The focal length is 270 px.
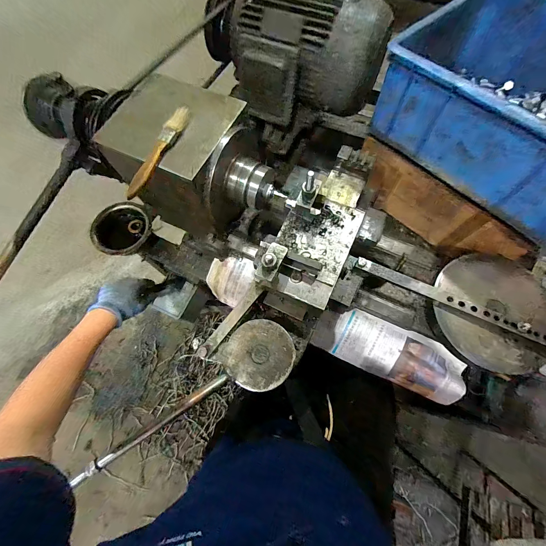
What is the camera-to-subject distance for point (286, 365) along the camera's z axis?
0.385m

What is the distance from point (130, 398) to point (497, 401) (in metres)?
1.296

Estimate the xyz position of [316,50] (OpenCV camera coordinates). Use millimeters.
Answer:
(81, -417, 509)

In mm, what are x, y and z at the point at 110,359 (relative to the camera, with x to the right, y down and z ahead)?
(-746, 400, 1250)

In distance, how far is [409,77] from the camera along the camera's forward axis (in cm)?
41.2

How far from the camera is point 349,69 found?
501 millimetres

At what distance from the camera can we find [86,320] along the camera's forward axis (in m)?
0.447

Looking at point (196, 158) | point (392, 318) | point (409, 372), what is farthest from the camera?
point (409, 372)

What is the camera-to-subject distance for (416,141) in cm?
47.6

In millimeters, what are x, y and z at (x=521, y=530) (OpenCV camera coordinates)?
(454, 470, 497)

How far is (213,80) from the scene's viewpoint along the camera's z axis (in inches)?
25.17

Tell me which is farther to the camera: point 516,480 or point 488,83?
point 516,480

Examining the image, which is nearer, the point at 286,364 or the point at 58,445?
the point at 286,364

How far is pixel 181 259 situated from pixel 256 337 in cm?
34.6

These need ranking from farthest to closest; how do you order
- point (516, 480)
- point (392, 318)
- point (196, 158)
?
point (516, 480) > point (392, 318) > point (196, 158)

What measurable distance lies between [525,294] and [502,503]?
410 millimetres

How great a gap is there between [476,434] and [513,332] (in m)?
1.004

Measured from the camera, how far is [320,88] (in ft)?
1.811

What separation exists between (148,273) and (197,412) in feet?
2.416

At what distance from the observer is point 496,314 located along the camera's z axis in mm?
415

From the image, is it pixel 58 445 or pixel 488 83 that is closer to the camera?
pixel 488 83

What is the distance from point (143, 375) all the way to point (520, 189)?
1393 mm

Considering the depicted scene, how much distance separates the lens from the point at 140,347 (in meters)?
1.274
